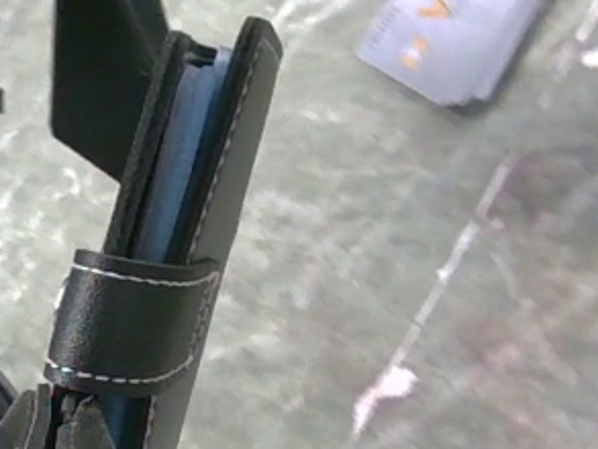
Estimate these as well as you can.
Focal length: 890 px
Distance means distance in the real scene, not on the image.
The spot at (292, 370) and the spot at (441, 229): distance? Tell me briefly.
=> ~3.2in
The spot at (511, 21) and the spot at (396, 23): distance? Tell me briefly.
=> ~1.9in
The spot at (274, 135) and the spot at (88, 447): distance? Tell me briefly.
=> ~12.3in
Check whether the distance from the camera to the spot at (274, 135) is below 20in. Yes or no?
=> Yes.
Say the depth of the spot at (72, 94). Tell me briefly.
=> Looks like 10.4in.
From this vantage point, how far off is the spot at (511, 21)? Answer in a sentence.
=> The camera is 13.4in from the spot at (511, 21).
